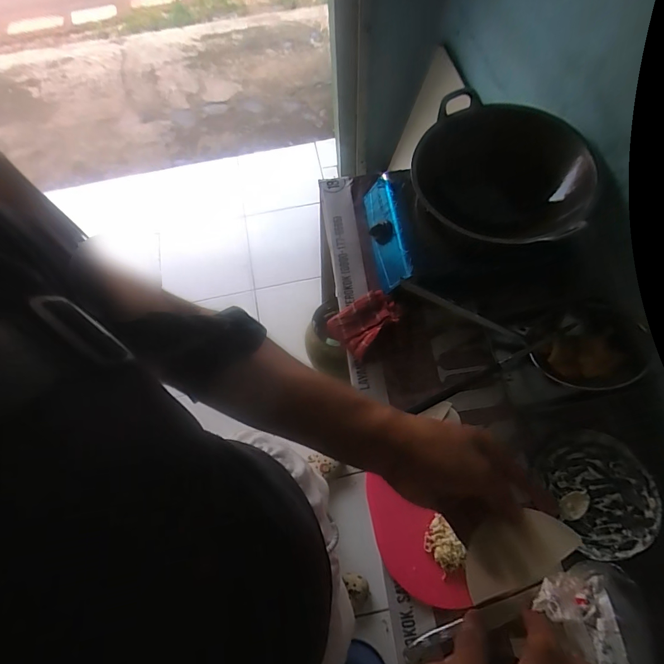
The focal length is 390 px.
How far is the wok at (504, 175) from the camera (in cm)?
75.5
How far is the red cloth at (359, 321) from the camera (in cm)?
81.5
